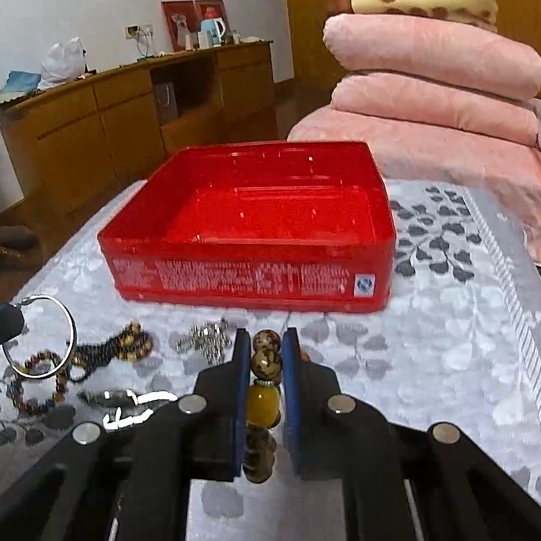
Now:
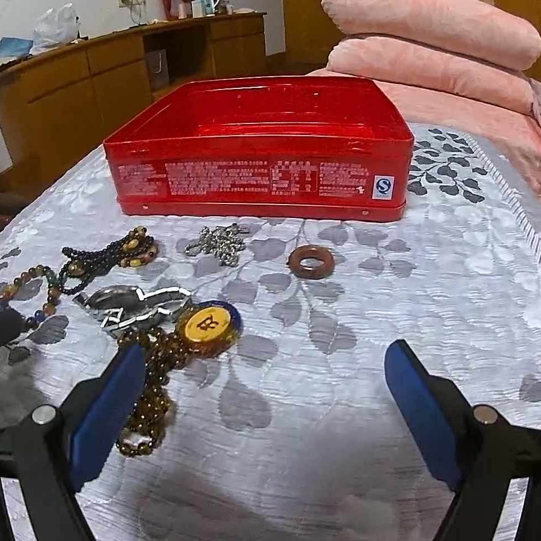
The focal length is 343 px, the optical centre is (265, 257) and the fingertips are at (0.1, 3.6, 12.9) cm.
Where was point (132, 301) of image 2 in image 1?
[128, 402]
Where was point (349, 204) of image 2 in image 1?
[331, 300]
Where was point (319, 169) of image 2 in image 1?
[300, 271]
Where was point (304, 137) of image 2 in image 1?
[284, 245]
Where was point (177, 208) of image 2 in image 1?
[170, 298]
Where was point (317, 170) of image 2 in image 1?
[299, 272]
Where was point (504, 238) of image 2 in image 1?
[488, 323]
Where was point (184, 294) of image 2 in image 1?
[172, 401]
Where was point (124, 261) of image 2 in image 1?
[121, 354]
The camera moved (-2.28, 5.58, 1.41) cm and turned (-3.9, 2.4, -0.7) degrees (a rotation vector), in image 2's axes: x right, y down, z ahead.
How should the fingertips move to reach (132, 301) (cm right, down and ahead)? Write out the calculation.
In image 1: (128, 402)
Lens distortion: too large to triangulate
Estimated depth ~ 18.1 cm
Right of the camera ~ -7.5 cm
Down from the camera ~ 2.5 cm
Offset = (right, down, depth) - fingertips = (-7.5, 2.5, 18.1) - (0.1, 3.6, 12.9) = (-7.6, -1.1, 5.2) cm
Between the fingers? no
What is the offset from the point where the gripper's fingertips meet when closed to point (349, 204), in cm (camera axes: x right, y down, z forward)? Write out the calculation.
In image 1: (331, 300)
Lens distortion: small
Corrected for the turn = (331, 300) rotated by (3.9, -2.4, 0.7) degrees = (315, 277)
Shift in y = 277 - 204 = 73 px
Pixels from centre = 277 - 257 = 20 px
Depth = (focal length * move down - pixels from centre * move ahead) / shift = (343 * 5.58 - 20 * 1.41) / 73 = (1913.94 - 28.2) / 73 = 1885.74 / 73 = 25.8 cm
Right of the camera ~ 6.5 cm
Down from the camera ~ -4.1 cm
Offset = (right, down, depth) - fingertips = (6.5, -4.1, 25.8) - (0.1, 3.6, 12.9) = (6.4, -7.7, 12.9) cm
Between the fingers? no
